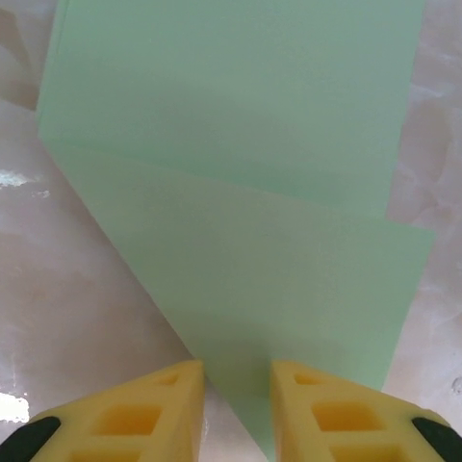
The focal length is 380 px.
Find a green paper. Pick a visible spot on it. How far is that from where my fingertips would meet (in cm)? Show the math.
Where the fingertips would meet: pixel (238, 378), depth ≈ 9.3 cm
Green paper: pixel (269, 95), depth ≈ 9.7 cm
Forward = object depth - fingertip depth = 9.7 - 9.3 = 0.4 cm
Right of the fingertips ≈ 0.8 cm
Down from the fingertips ≈ -7.1 cm
Straight-line distance = √(forward² + right² + down²) = √(0.4² + 0.8² + (-7.1)²) = 7.2 cm
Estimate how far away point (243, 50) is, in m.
0.095
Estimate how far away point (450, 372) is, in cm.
13.3
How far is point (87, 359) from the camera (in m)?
0.096
